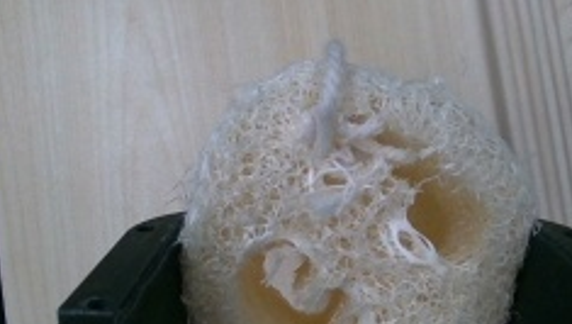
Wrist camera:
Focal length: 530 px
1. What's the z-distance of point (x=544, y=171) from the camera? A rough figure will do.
It's about 20 centimetres away.
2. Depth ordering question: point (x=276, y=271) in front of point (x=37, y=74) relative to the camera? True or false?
true
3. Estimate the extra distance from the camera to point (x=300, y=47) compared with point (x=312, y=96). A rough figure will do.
Close to 14 centimetres.
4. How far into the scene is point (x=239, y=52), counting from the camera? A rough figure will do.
That's 22 centimetres.
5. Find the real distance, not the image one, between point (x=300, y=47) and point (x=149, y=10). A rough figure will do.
About 6 centimetres.
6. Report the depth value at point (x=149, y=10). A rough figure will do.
About 22 centimetres.
